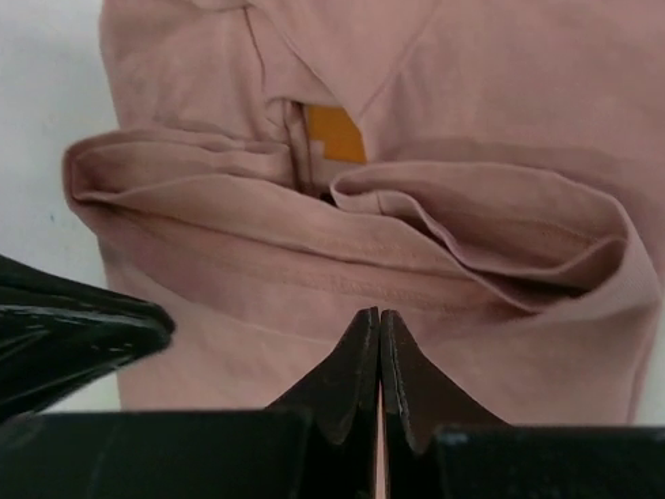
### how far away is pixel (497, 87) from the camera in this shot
0.174 m

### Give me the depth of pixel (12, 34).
0.295 m

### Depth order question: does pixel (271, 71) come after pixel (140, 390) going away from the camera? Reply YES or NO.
NO

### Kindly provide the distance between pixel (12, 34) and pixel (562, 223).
0.292 m

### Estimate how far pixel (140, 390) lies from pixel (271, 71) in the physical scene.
0.184 m

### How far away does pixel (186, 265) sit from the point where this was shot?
0.231 m

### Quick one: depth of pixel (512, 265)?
0.162 m

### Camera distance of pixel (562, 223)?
0.160 m

